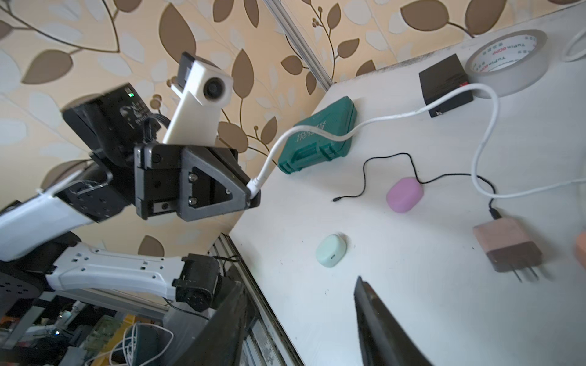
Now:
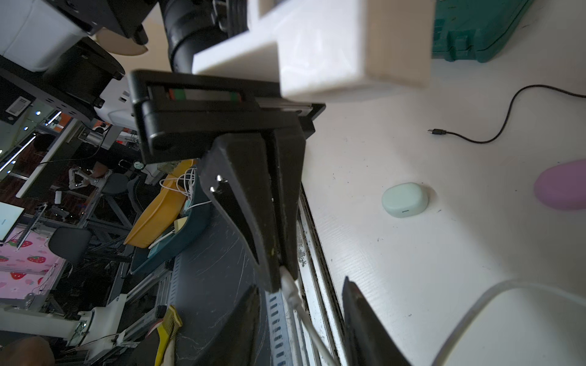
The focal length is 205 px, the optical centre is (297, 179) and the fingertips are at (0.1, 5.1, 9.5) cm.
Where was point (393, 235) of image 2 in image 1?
[333, 281]
